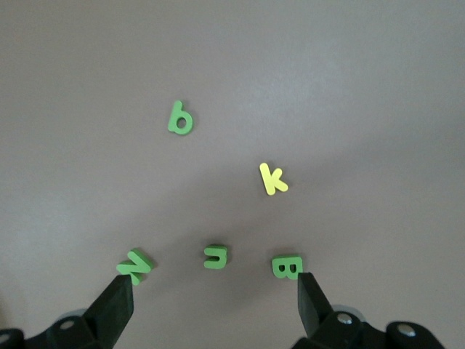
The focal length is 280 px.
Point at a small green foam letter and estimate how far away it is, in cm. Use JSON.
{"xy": [216, 252], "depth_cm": 29.9}
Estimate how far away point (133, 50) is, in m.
0.291
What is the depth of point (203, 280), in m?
0.311
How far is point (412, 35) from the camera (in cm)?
26.8
